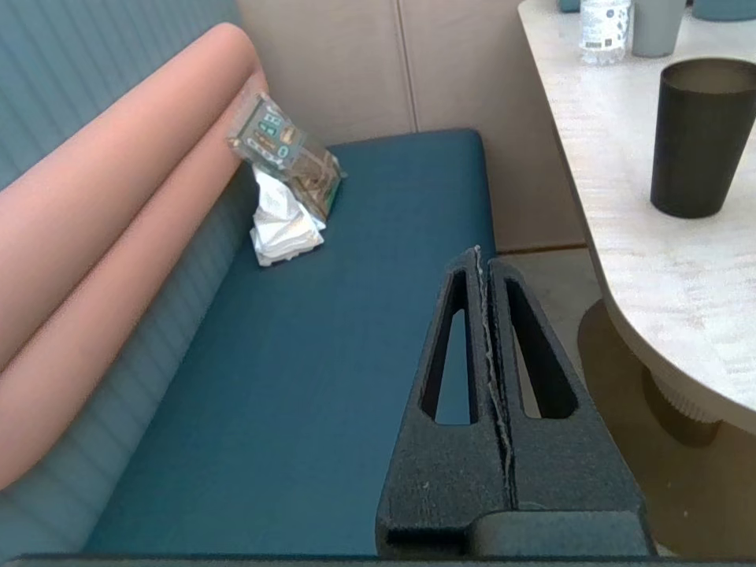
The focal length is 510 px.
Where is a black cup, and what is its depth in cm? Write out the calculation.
Location: (705, 133)
Opposite edges: (702, 217), (717, 57)
Apparent size = sqrt((717 - 702)^2 + (217 - 57)^2) = 161 px
True size: about 13.3 cm
Distance from the camera = focal length * true size / apparent size = 510 * 13.3 / 161 = 42.1 cm
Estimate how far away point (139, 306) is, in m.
0.736
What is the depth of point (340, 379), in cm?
81.1
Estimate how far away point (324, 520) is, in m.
0.632
